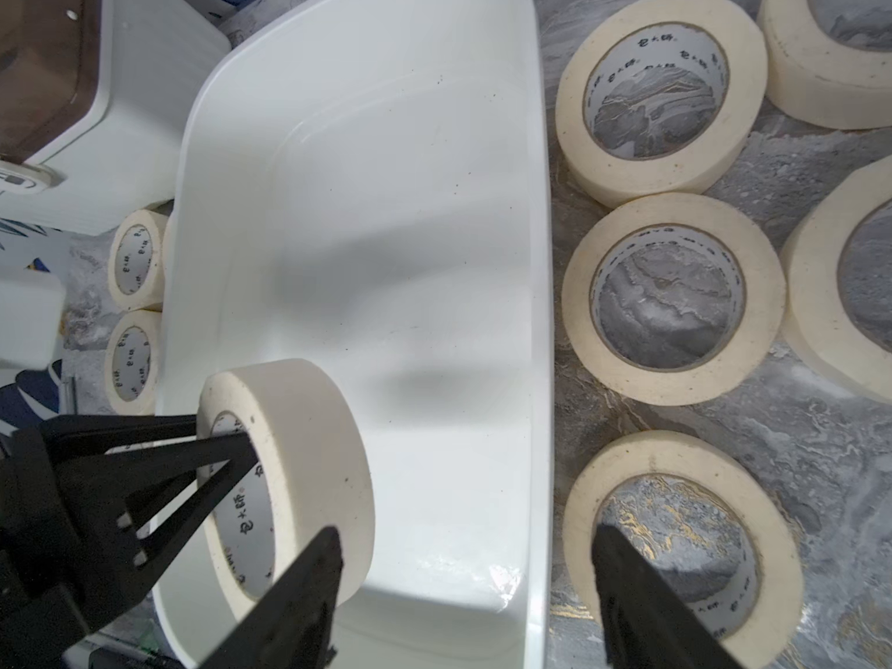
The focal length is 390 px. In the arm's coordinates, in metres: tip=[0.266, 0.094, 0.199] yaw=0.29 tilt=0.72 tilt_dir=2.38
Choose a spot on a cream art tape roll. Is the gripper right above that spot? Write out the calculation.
Cream art tape roll: pixel (661, 84)
Going straight down, the gripper lands at: (583, 447)
Error right in the image ≈ 0.063 m
Error up in the image ≈ 0.231 m
Image right, in the arm's axes = (cos(yaw), sin(yaw)) = (cos(0.29), sin(0.29)) = (0.958, 0.286)
Image up, in the arm's axes = (-sin(yaw), cos(yaw)) = (-0.286, 0.958)
Move = error right × image right + error up × image up = 0.063 × (0.958, 0.286) + 0.231 × (-0.286, 0.958) = (-0.006, 0.239) m
New position = tip + move = (0.266, 0.094) + (-0.006, 0.239) = (0.260, 0.333) m
Length of the move = √((-0.006)² + 0.239²) = 0.239 m
Lined up (within 0.02 m)? 0.239 ≥ 0.02, so no
